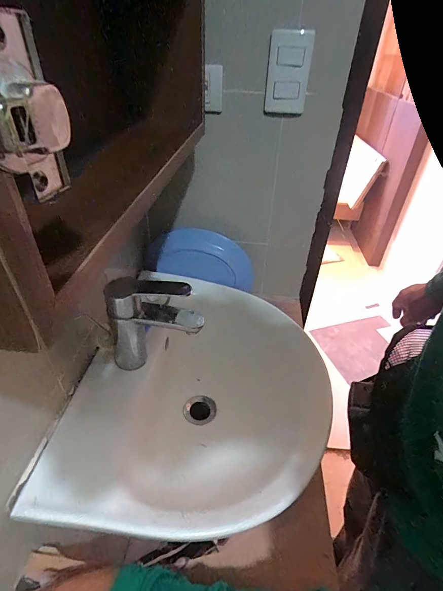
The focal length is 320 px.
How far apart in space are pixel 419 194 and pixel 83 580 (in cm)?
225.5

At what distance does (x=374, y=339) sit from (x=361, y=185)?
1056 millimetres

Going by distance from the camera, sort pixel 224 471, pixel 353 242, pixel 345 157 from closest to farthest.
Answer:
pixel 224 471, pixel 345 157, pixel 353 242

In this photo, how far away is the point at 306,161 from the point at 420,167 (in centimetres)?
160.7

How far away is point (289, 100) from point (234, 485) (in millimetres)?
612

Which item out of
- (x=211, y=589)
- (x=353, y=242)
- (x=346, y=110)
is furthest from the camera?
(x=353, y=242)

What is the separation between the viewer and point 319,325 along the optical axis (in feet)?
7.30

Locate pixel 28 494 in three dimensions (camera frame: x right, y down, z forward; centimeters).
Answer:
(-21.9, 22.6, 36.3)

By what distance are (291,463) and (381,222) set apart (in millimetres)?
2048

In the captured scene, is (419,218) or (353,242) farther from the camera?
(353,242)

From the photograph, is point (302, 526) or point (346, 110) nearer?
point (302, 526)

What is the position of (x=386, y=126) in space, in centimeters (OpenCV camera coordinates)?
(106.6, -108.5, 206.0)

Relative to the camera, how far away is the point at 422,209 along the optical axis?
1.97m

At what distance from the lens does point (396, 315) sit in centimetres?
73.4

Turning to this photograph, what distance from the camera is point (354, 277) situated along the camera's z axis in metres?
2.26

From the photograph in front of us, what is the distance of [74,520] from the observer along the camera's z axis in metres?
0.35

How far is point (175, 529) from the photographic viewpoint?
14.08 inches

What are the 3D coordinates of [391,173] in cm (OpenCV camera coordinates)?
(105.7, -76.1, 198.8)

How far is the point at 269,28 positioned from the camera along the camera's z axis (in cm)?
49.3

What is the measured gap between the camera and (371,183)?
2137mm

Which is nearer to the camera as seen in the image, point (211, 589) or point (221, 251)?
point (211, 589)

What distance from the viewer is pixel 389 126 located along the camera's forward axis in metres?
2.07

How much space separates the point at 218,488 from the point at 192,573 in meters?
0.10
